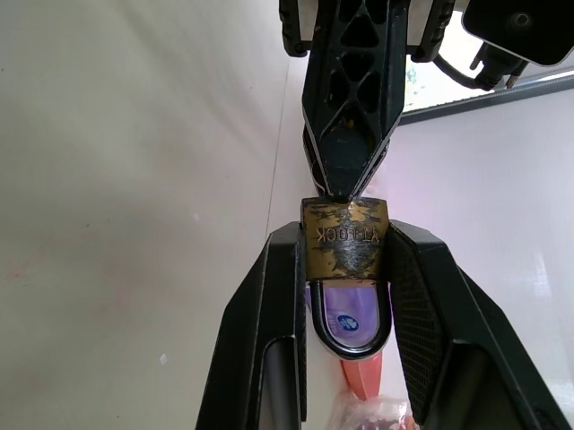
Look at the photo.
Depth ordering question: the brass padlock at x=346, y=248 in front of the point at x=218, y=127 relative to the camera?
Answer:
Yes.
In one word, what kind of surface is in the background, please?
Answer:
Tabletop
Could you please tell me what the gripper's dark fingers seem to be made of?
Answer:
Black plastic
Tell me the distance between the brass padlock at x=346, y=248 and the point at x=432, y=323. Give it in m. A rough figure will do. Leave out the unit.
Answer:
0.03
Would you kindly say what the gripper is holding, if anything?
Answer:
The gripper is holding a worn padlock between its fingers.
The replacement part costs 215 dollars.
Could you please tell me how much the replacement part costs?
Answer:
215 dollars
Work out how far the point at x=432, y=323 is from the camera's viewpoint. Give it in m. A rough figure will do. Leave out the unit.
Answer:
0.06
